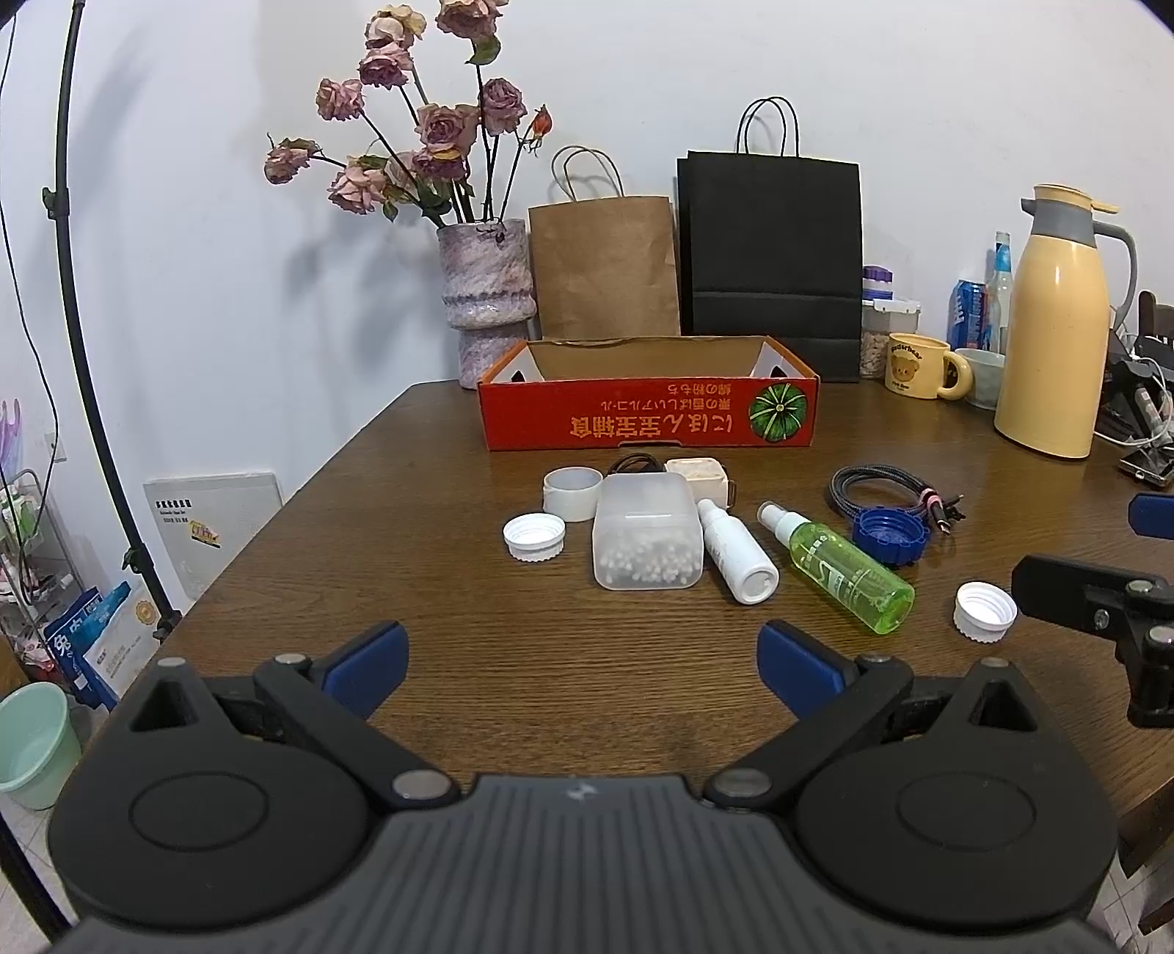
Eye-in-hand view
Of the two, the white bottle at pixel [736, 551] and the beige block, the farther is the beige block.
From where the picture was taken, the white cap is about 0.36 meters away.
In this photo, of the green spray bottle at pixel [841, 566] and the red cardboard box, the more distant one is the red cardboard box.
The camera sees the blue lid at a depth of 0.34 meters.
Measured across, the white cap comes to 0.04 meters.
